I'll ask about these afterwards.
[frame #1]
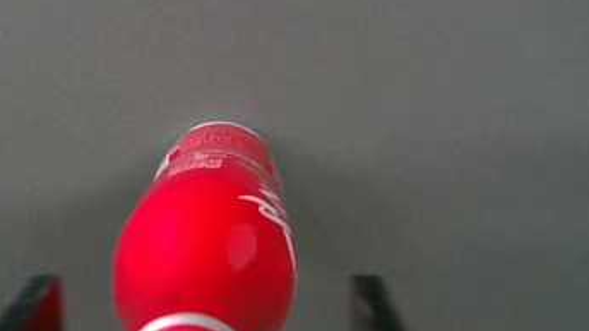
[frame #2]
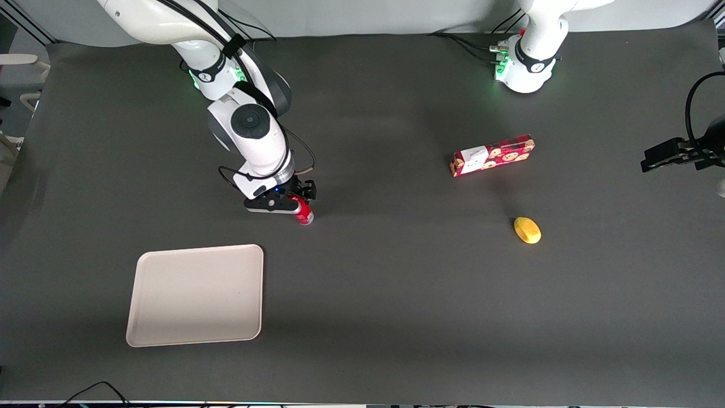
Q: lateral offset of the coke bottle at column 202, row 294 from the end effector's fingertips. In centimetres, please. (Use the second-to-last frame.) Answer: About 0.2 centimetres right.
